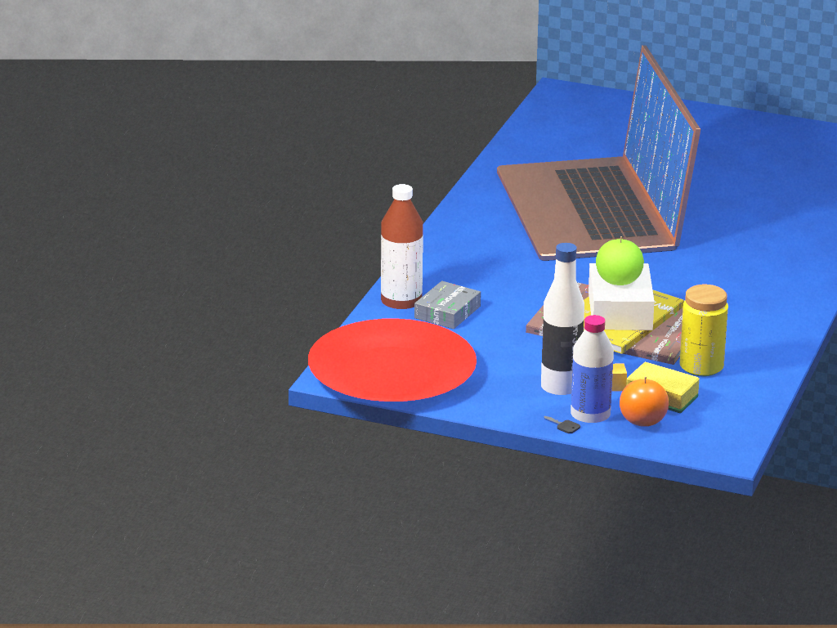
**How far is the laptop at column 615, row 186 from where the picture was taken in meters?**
4.90

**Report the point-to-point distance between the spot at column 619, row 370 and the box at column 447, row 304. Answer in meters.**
0.33

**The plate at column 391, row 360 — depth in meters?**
4.39

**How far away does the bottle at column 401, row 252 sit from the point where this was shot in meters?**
4.49

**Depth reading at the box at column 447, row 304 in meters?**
4.50

